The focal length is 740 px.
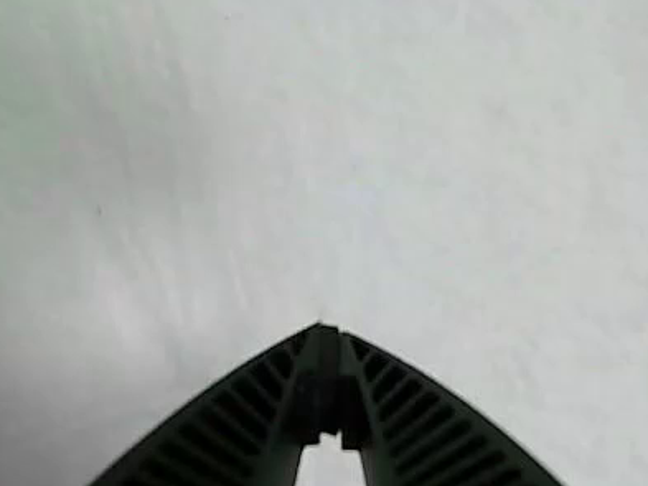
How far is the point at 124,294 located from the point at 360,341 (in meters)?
0.076

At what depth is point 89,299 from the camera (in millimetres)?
183

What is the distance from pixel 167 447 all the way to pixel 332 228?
3.19 inches

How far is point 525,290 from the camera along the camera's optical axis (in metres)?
0.172

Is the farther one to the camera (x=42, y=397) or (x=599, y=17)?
(x=42, y=397)

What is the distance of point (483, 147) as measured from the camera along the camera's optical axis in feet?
0.533

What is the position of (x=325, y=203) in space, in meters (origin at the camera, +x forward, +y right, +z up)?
(0.170, 0.000, 0.009)

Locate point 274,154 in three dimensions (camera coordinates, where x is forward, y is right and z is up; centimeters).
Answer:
(16.8, -1.1, 2.0)

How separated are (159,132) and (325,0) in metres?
0.047

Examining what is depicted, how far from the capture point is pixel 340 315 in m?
0.178

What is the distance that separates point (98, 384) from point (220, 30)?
9.2 cm

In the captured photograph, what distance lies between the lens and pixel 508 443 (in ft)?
0.319

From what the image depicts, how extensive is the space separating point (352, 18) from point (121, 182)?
2.51 inches

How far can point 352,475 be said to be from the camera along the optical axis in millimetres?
191

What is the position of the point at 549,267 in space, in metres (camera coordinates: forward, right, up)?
(0.170, 0.052, -0.006)

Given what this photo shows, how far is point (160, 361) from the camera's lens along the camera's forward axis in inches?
7.34

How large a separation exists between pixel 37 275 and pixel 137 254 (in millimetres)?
25

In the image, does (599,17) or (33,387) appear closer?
(599,17)

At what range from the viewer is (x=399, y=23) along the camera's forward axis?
15.6 centimetres

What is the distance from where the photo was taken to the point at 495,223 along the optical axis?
16.8cm
